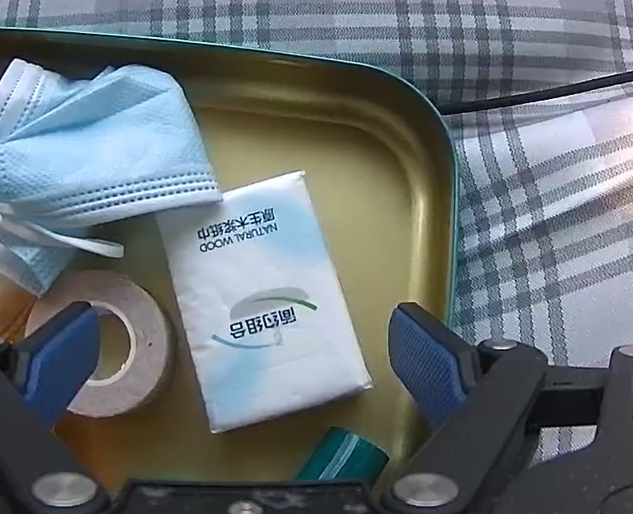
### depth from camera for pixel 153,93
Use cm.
Approximately 19.8 centimetres

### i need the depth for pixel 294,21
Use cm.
Approximately 23.0 centimetres

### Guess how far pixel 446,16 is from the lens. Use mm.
Approximately 231 millimetres

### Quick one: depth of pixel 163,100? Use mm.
Approximately 197 millimetres

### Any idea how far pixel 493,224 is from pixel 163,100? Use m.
Approximately 0.122 metres

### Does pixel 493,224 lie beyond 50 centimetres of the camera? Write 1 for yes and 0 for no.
0

